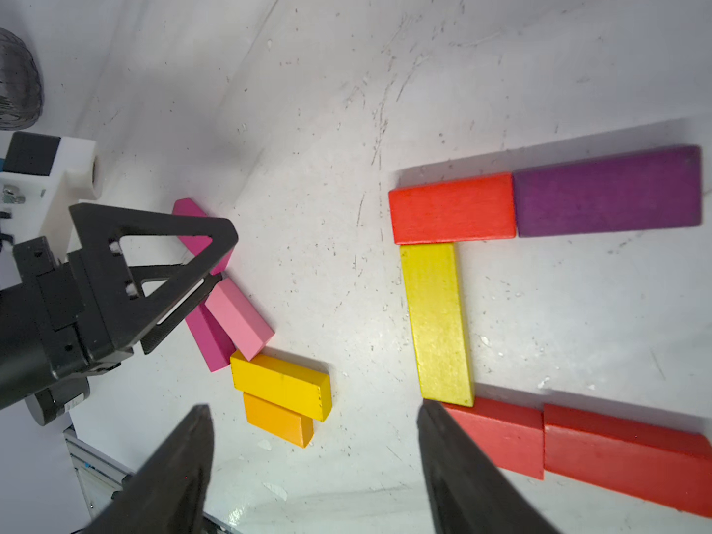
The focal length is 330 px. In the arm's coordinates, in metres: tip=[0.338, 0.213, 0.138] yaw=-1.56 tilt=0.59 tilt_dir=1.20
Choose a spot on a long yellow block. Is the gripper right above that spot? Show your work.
Long yellow block: at (438, 324)
Going straight down, the gripper lands at: (418, 286)
Offset right in the picture ~ 0.013 m
Offset up in the picture ~ -0.019 m
Picture right, in the arm's axes = (cos(yaw), sin(yaw)) = (cos(-1.56), sin(-1.56)) = (0.011, -1.000)
Picture up, in the arm's axes = (-sin(yaw), cos(yaw)) = (1.000, 0.011)
Move = offset right * picture right + offset up * picture up = 0.013 * (0.011, -1.000) + (-0.019) * (1.000, 0.011) = (-0.019, -0.013) m
New position = tip + move = (0.338, 0.213) + (-0.019, -0.013) = (0.319, 0.200) m
Distance to move = sqrt((-0.019)**2 + (-0.013)**2) = 0.023 m
Lined up (within 0.02 m)? 0.023 >= 0.02, so no
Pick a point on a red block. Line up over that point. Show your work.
Red block: at (452, 208)
Going straight down, the gripper lands at: (418, 286)
Offset right in the picture ~ 0.013 m
Offset up in the picture ~ 0.043 m
Picture right, in the arm's axes = (cos(yaw), sin(yaw)) = (cos(-1.56), sin(-1.56)) = (0.011, -1.000)
Picture up, in the arm's axes = (-sin(yaw), cos(yaw)) = (1.000, 0.011)
Move = offset right * picture right + offset up * picture up = 0.013 * (0.011, -1.000) + 0.043 * (1.000, 0.011) = (0.043, -0.013) m
New position = tip + move = (0.338, 0.213) + (0.043, -0.013) = (0.381, 0.200) m
Distance to move = sqrt(0.043**2 + (-0.013)**2) = 0.045 m
Lined up already (within 0.02 m)? 0.045 >= 0.02, so no
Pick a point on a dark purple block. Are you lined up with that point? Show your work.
Dark purple block: at (607, 192)
Going straight down, the gripper lands at: (418, 286)
Offset right in the picture ~ 0.072 m
Offset up in the picture ~ 0.055 m
Picture right, in the arm's axes = (cos(yaw), sin(yaw)) = (cos(-1.56), sin(-1.56)) = (0.011, -1.000)
Picture up, in the arm's axes = (-sin(yaw), cos(yaw)) = (1.000, 0.011)
Move = offset right * picture right + offset up * picture up = 0.072 * (0.011, -1.000) + 0.055 * (1.000, 0.011) = (0.056, -0.071) m
New position = tip + move = (0.338, 0.213) + (0.056, -0.071) = (0.394, 0.142) m
Distance to move = sqrt(0.056**2 + (-0.071)**2) = 0.090 m
Lined up (within 0.02 m)? 0.090 >= 0.02, so no
